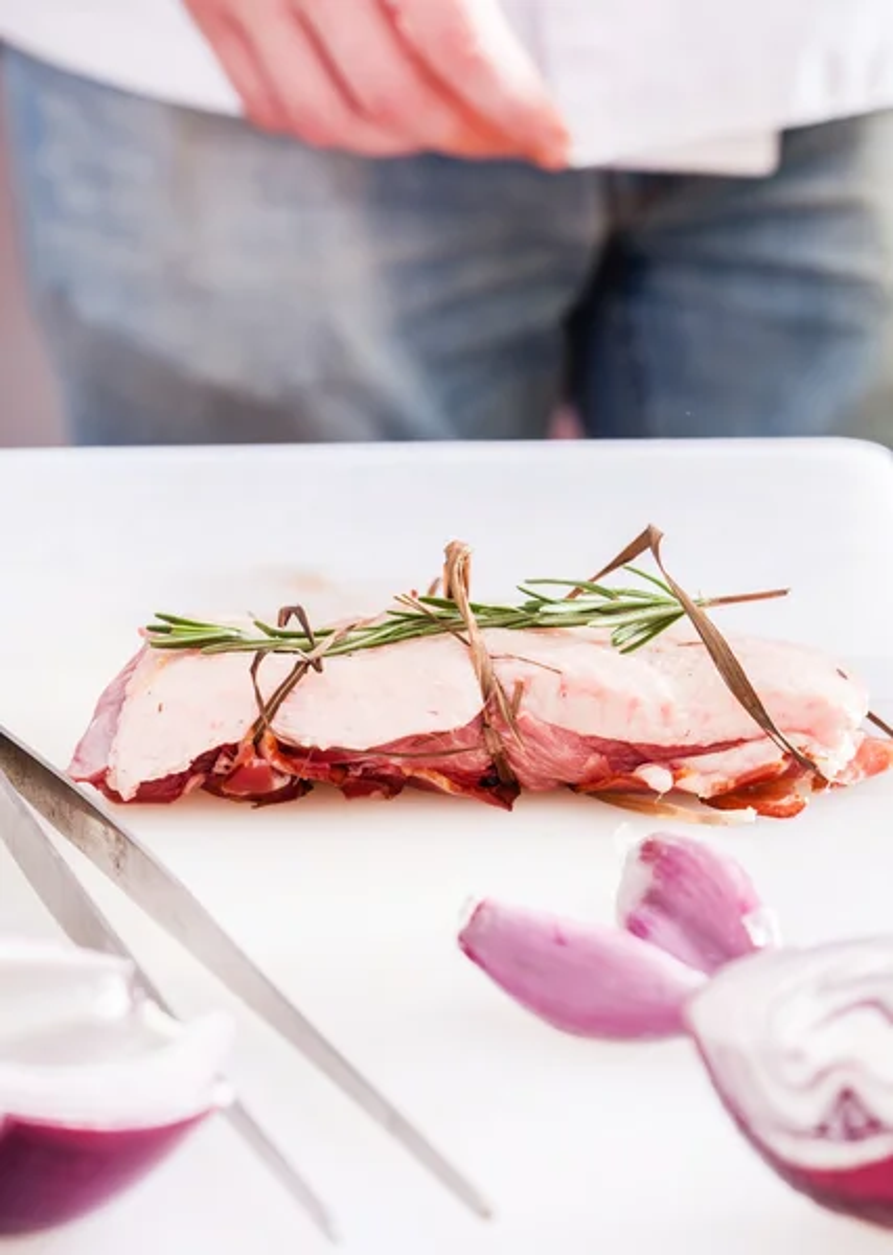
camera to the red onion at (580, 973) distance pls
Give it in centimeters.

Approximately 50.6cm

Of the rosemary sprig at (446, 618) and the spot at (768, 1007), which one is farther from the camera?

The rosemary sprig at (446, 618)

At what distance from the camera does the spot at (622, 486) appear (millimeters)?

Approximately 733mm

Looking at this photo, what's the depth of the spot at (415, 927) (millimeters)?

Approximately 539mm

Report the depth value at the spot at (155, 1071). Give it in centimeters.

Approximately 47.2cm

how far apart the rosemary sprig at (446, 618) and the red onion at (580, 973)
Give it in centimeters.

Approximately 12.4cm

